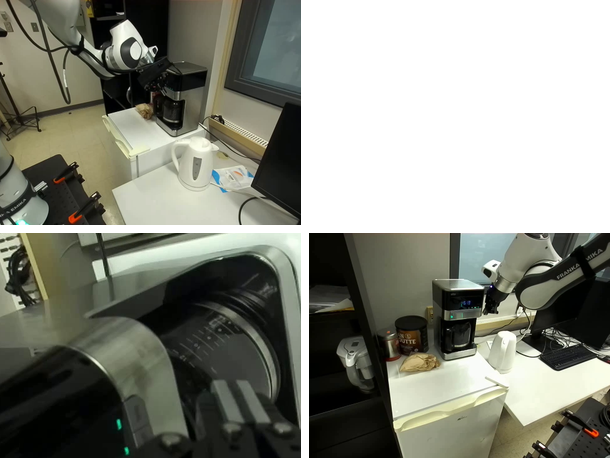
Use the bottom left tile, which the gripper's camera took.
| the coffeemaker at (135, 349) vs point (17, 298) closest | The coffeemaker at (135, 349). |
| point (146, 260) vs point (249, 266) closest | Point (249, 266). |
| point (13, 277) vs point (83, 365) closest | Point (83, 365). |
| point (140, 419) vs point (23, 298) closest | Point (140, 419). |
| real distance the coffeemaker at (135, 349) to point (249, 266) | 21 centimeters. |
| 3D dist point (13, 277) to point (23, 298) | 3 centimeters. |
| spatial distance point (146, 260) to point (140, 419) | 35 centimeters. |
